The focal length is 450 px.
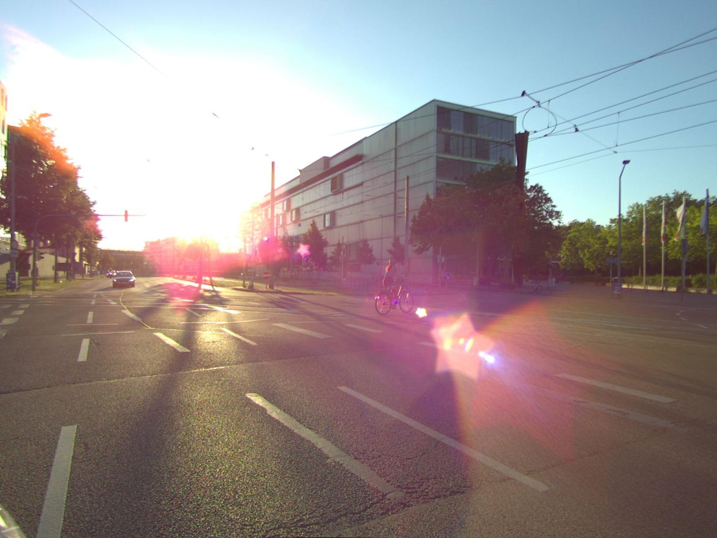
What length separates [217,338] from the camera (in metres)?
9.51

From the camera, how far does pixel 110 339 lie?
9.16 m

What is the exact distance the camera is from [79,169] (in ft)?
121

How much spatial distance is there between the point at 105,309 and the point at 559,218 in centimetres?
5708

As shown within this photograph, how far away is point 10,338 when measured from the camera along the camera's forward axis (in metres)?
9.26

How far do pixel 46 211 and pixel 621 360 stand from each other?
39116mm

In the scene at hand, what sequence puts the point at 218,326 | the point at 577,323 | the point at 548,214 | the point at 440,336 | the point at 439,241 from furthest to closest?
the point at 548,214
the point at 439,241
the point at 577,323
the point at 218,326
the point at 440,336

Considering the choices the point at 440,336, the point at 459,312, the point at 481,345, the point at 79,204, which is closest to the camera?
the point at 481,345

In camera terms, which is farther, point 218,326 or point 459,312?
point 459,312

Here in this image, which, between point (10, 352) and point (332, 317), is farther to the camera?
point (332, 317)

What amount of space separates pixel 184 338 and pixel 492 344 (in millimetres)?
6380

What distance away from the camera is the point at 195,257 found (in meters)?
61.7

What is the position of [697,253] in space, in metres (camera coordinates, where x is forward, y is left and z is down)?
(63.55, -45.49, -2.07)

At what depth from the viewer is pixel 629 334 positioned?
34.1ft

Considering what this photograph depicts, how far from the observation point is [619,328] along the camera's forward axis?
11724 mm

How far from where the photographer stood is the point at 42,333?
10118 millimetres

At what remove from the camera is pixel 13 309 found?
15.8m

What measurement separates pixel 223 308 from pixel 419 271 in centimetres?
5380

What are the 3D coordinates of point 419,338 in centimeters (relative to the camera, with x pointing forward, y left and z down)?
(956, -127, 143)

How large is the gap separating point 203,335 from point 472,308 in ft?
37.5

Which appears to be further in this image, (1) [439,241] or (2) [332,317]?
(1) [439,241]

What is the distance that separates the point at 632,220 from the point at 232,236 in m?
69.2

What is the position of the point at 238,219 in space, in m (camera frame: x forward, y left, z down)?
(31.43, 8.61, -3.42)
